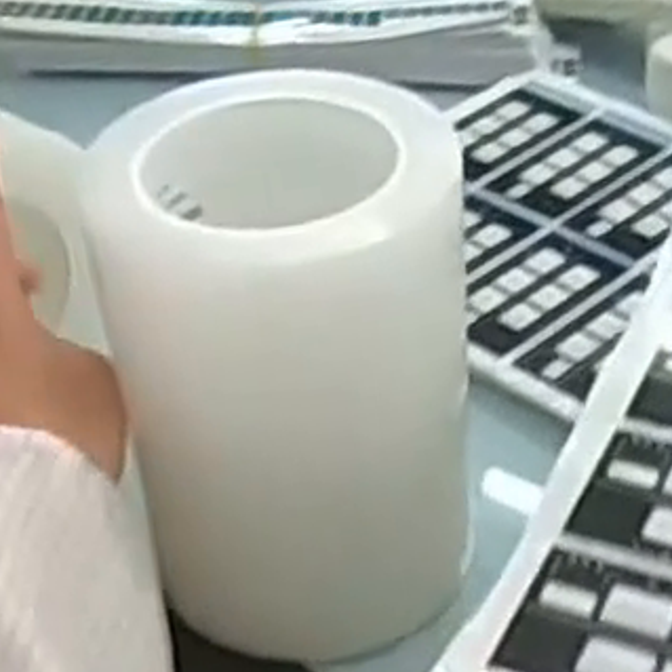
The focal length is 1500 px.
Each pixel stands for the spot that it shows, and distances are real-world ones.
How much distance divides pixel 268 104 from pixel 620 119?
1.075 ft

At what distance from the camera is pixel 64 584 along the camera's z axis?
15.72 inches

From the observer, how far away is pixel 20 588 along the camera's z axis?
0.386 metres

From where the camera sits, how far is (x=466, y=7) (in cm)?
84.2

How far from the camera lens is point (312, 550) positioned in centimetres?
49.3

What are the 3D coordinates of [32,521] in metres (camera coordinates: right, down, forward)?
(-0.082, 0.050, 0.406)

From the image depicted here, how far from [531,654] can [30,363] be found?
0.634 feet

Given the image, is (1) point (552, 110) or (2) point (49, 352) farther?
(1) point (552, 110)

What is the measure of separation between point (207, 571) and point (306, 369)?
80 millimetres

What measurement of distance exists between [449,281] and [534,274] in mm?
184

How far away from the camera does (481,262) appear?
66.5 cm

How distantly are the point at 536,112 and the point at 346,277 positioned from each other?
33.0cm

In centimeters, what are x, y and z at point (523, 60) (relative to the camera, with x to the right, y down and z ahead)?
(10.1, -14.8, 81.4)

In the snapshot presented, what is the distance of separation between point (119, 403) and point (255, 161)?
0.090 meters

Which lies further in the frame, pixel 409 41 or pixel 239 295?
pixel 409 41

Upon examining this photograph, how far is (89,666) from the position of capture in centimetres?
38.8

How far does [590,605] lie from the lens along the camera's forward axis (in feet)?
1.196

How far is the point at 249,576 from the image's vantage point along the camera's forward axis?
498 mm

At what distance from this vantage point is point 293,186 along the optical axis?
0.499 metres

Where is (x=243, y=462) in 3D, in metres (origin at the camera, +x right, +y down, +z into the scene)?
(-0.030, 0.041, 0.482)
